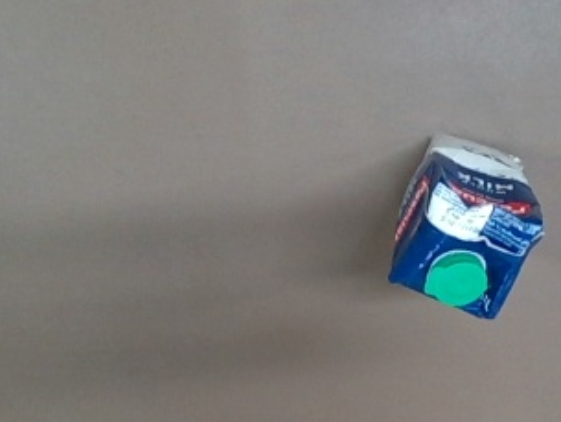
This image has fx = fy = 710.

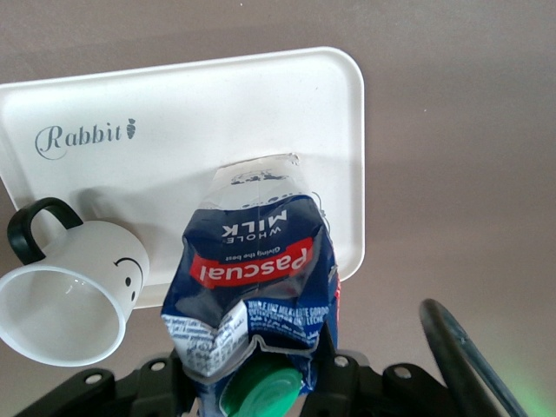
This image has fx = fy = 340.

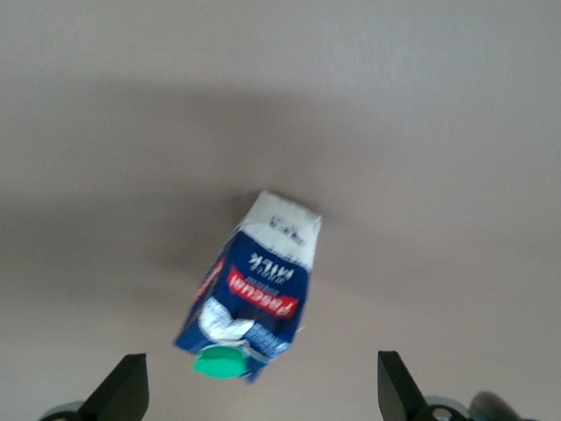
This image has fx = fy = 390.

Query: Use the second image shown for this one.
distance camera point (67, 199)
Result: The depth is 299mm.
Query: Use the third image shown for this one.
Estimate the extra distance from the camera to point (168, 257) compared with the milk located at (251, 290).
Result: 185mm.
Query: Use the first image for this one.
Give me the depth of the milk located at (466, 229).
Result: 371mm from the camera.
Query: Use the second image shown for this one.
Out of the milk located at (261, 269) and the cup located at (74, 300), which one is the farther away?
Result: I think the cup.
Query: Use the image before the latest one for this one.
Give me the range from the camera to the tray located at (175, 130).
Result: 282mm from the camera.
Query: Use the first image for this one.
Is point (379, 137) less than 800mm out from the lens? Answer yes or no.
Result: Yes
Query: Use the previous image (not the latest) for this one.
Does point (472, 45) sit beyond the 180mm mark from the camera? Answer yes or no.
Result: Yes
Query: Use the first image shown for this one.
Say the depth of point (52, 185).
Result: Roughly 620mm from the viewpoint.
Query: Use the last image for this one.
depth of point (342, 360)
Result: Looks like 500mm.
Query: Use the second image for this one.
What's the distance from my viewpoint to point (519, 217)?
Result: 343mm from the camera.
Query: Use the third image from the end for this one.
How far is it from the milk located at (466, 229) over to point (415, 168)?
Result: That's roughly 207mm.
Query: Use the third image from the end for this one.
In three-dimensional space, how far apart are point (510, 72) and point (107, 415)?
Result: Just about 451mm.
